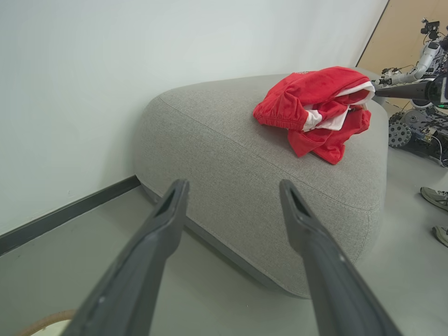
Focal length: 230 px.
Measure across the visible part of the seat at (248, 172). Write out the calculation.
Real size: about 53.6 cm
Endpoints: (132, 138), (382, 212)
Size in pixels = sqrt((382 - 132)^2 + (212 - 138)^2) = 261 px
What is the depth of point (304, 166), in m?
0.397
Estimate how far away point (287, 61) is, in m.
1.079
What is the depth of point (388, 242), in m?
0.807
